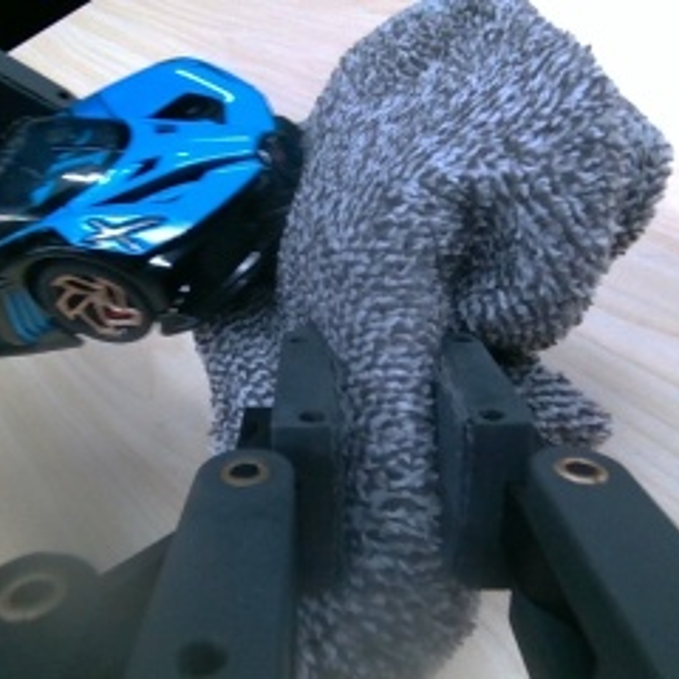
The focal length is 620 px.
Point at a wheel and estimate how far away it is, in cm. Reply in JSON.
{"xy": [94, 304], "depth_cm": 11.2}
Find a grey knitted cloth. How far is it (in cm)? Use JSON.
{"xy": [488, 159], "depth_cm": 8.6}
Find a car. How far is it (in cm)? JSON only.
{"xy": [83, 222], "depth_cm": 10.7}
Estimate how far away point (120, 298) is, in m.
0.110
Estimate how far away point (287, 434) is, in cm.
7.2
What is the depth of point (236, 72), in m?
0.361
